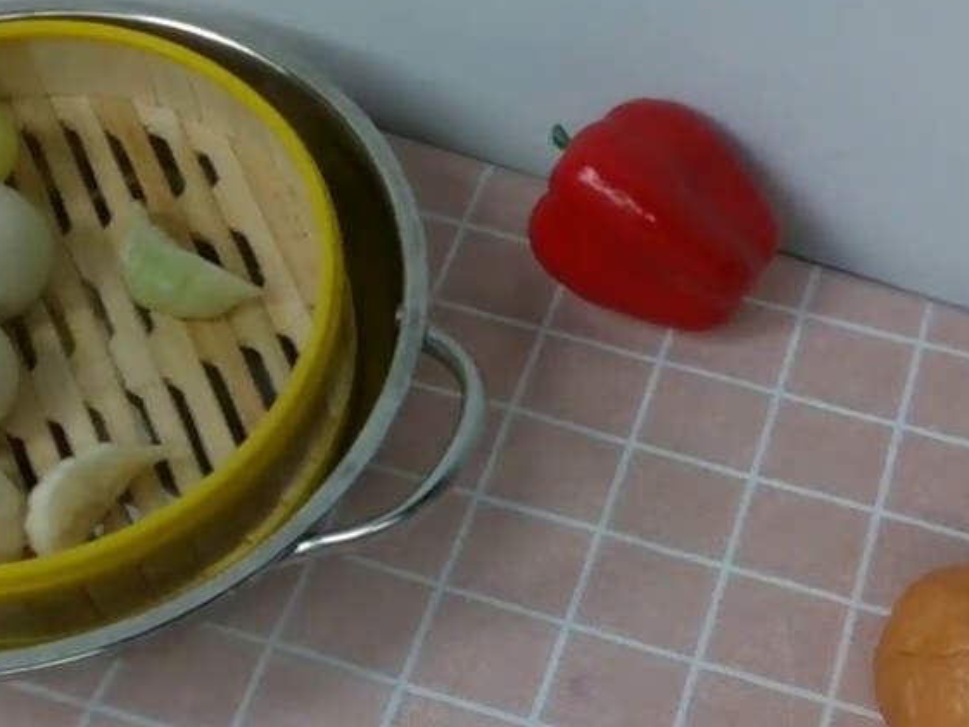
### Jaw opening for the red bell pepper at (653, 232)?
Approx. 9.3 cm.

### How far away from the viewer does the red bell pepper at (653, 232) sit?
Approx. 57.7 cm.

